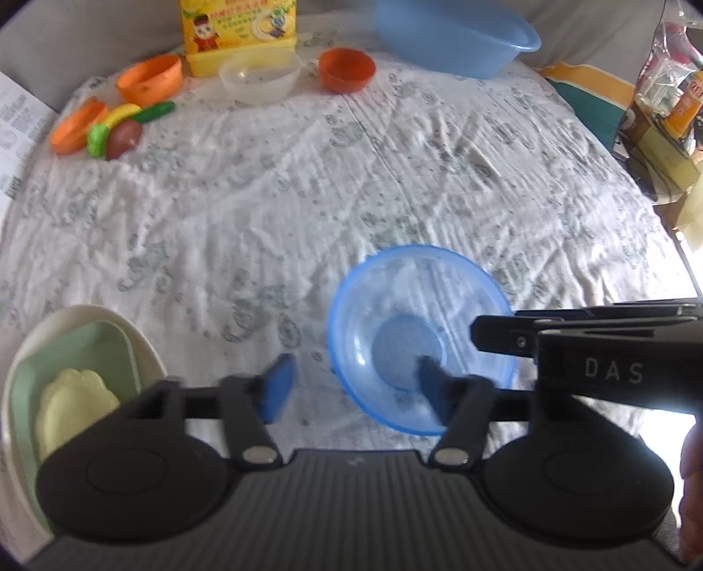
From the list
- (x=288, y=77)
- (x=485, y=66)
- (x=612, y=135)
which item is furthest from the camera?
(x=612, y=135)

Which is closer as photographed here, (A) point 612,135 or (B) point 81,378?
(B) point 81,378

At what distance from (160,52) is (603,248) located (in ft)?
2.279

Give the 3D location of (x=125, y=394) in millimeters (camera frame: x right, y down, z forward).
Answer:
(-139, 68, 153)

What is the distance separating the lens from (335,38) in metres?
0.392

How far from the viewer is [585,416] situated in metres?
0.066

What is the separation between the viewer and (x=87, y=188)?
24.3cm

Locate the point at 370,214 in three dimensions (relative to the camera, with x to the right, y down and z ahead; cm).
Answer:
(1.2, -5.2, 25.0)

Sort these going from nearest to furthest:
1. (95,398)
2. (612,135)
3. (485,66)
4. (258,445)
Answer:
(258,445)
(95,398)
(485,66)
(612,135)

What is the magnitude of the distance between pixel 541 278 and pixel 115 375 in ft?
1.046

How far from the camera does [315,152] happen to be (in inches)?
10.95

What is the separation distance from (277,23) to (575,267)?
1.405ft

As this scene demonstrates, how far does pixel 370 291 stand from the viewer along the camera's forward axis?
0.598 ft

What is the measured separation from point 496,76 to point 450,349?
447 millimetres

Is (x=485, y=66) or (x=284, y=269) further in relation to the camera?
(x=485, y=66)

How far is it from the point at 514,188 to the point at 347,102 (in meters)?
0.197

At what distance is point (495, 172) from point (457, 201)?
0.227 ft

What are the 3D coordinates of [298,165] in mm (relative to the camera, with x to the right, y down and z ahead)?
(-49, -101, 268)

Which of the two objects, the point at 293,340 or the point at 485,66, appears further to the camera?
the point at 485,66

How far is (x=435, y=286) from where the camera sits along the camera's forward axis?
220 millimetres

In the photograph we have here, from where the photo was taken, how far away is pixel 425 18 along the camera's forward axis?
286mm

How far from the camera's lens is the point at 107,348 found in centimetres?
16.5

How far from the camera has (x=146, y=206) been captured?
23.5cm
